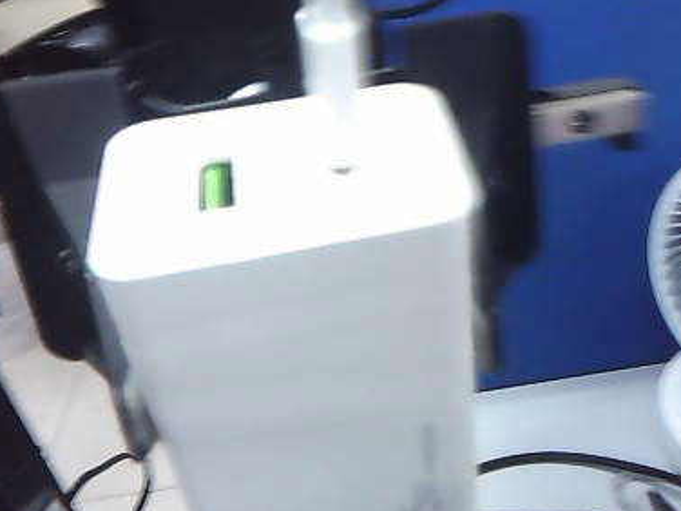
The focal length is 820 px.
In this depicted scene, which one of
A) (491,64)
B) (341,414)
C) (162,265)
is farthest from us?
(491,64)

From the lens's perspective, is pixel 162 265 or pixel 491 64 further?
pixel 491 64

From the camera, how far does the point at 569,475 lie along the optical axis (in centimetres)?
75.4

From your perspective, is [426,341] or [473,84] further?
[473,84]

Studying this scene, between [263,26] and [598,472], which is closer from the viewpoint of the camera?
[263,26]

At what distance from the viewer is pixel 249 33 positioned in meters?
0.192

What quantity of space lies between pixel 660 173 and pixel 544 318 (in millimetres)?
179

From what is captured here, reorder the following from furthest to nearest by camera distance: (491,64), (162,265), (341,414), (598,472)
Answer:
(598,472) > (491,64) > (341,414) > (162,265)

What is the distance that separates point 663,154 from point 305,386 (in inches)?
24.83

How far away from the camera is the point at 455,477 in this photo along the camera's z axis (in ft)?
0.429

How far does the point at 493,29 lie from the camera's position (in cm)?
16.9

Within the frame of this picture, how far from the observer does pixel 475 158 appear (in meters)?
0.182

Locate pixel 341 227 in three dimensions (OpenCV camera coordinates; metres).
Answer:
(0.000, -0.003, 0.097)

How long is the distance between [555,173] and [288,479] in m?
0.591

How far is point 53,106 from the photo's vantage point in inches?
6.72

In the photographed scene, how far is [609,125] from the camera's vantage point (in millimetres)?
202

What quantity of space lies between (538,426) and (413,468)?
712mm

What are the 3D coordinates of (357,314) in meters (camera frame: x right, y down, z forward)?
(0.002, 0.007, 0.106)

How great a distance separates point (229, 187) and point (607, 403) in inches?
30.66

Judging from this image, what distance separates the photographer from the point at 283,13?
7.44 inches

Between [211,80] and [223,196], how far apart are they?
0.337ft

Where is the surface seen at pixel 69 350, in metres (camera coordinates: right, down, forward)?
(-0.062, 0.021, 0.201)

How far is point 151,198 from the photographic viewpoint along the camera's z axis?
0.106 metres
